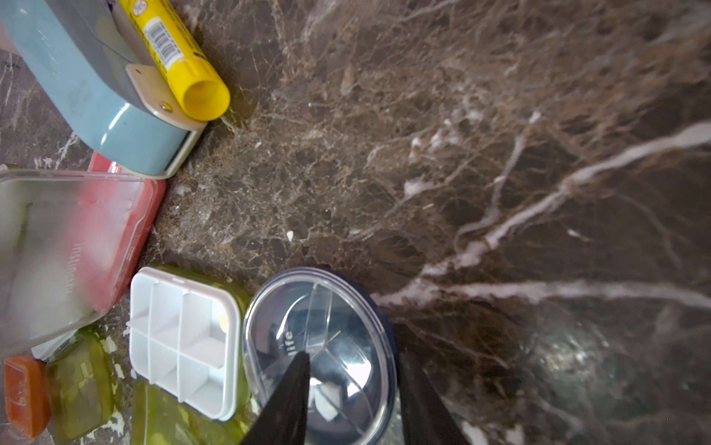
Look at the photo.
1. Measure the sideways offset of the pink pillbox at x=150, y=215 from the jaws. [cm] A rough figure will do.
Close to 13 cm to the left.
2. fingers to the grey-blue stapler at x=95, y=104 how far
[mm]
It measures 158 mm.
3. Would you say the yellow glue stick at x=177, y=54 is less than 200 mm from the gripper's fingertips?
yes
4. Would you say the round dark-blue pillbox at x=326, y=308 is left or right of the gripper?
Pretty sure it's left.
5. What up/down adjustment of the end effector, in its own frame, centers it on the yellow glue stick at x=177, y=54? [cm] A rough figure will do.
It's 10 cm up.
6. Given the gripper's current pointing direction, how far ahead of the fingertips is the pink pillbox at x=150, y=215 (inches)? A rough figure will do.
Estimated 3 in.
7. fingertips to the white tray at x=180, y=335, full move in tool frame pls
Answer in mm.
You'd move 94 mm to the left, 23 mm down and 32 mm forward.
